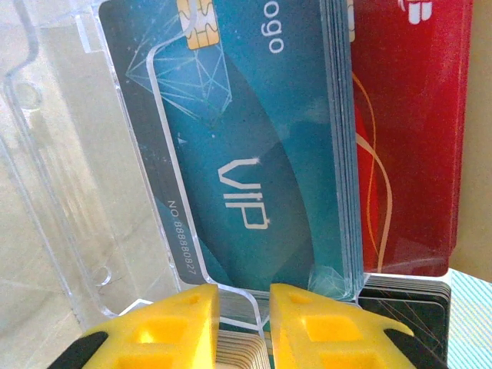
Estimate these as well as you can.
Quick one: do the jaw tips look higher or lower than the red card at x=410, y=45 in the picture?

lower

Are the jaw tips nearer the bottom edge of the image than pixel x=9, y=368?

no

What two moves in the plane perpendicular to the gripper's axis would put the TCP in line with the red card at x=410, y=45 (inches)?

right by 1.6 / up by 2.8

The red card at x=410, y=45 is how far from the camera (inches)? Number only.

2.8

